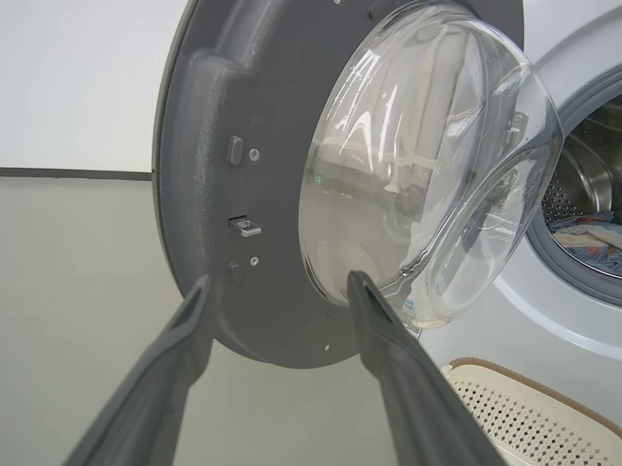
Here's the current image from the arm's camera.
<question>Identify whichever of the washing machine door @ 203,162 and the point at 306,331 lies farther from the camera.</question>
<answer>The point at 306,331.</answer>
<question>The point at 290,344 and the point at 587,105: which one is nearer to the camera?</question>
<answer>The point at 290,344.</answer>
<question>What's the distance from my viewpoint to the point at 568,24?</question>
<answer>~364 mm.</answer>
